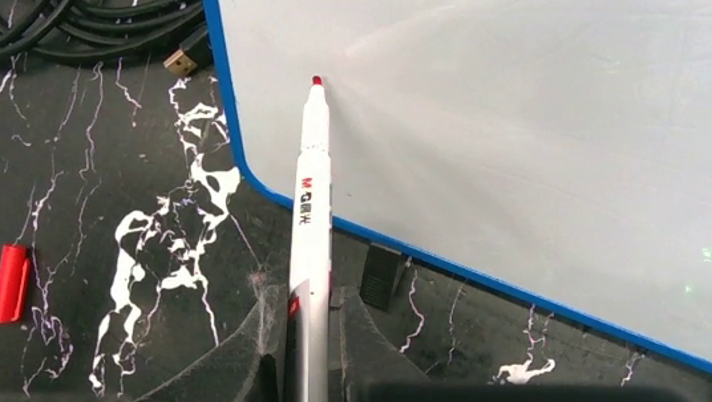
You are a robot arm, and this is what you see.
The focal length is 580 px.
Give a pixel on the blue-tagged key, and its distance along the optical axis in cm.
I can't see the blue-tagged key here.
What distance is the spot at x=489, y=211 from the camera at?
20.0 cm
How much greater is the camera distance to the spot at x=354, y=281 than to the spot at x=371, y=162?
5.0 cm
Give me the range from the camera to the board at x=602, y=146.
16.2 cm
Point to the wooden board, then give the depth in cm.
I don't see any wooden board in this image.
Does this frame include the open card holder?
no
